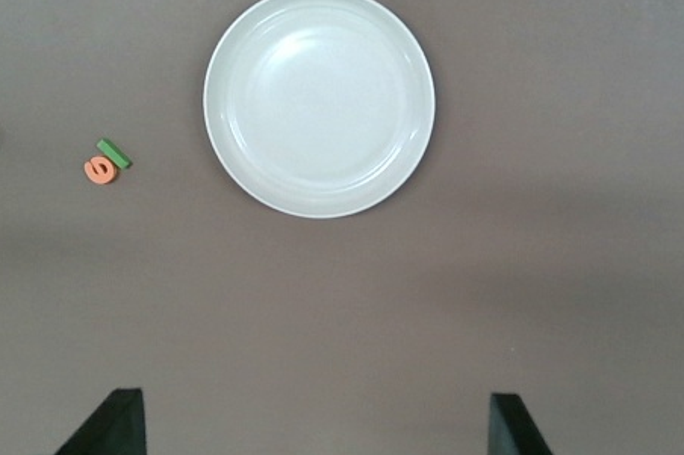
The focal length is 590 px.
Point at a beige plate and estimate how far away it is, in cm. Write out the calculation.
Pixel: (320, 102)
Opposite edges: (203, 102), (436, 102)
Size in pixels = 436 − 203 = 233 px
Real size ≈ 19.9 cm
Depth = focal length × real size / size in pixels = 590 × 19.9 / 233 = 50.4 cm
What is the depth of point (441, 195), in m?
0.547
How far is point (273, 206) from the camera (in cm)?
52.7
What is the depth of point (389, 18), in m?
0.487
